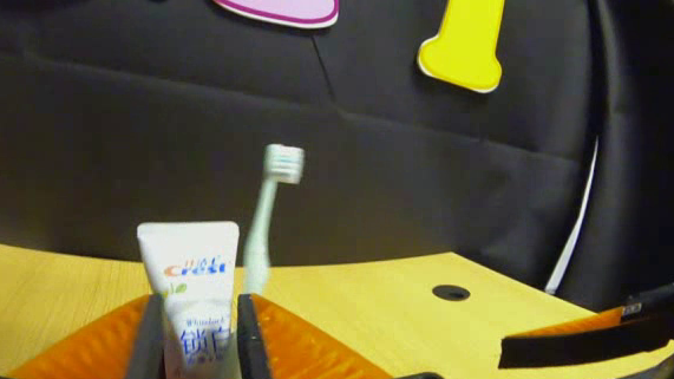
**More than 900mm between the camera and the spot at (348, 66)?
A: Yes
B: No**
B

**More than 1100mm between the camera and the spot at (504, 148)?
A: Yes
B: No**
B

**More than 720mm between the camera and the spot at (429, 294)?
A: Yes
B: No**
B

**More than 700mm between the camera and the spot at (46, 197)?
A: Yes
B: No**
B

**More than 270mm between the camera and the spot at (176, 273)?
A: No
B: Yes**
A

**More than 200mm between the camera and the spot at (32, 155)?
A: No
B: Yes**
B

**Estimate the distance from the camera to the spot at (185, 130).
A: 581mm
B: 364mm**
B

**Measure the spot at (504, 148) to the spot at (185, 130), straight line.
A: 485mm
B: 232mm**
A

